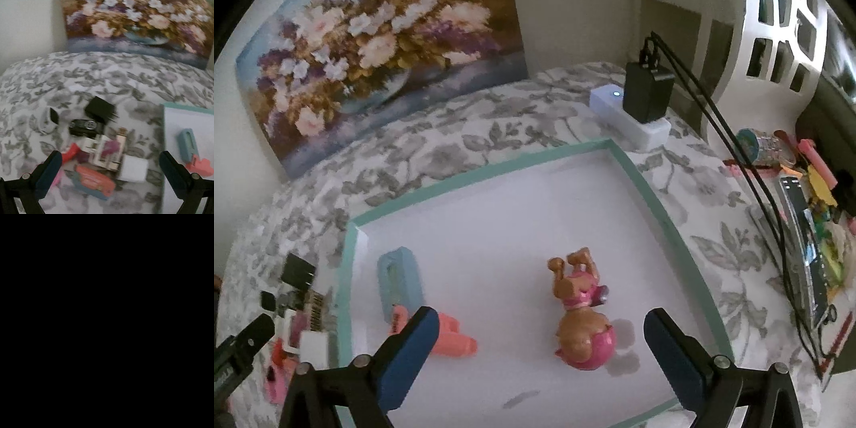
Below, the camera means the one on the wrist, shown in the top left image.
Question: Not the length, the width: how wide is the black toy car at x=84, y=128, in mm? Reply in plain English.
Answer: Width-wise, the black toy car at x=84, y=128 comes in at 32 mm.

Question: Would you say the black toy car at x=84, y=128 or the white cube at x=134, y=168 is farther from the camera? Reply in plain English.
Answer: Comparing how far the black toy car at x=84, y=128 and the white cube at x=134, y=168 are from the camera, the farther is the black toy car.

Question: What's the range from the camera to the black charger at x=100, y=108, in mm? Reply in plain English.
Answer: The black charger at x=100, y=108 lies at roughly 224 mm from the camera.

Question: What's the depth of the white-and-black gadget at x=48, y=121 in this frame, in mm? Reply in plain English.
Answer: The camera is separated from the white-and-black gadget at x=48, y=121 by 214 mm.

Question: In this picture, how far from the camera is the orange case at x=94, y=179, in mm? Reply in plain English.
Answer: The orange case at x=94, y=179 has a depth from the camera of 161 mm.

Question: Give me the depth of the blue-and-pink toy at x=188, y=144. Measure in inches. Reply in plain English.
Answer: Measured from the camera, the blue-and-pink toy at x=188, y=144 is 7.1 in away.

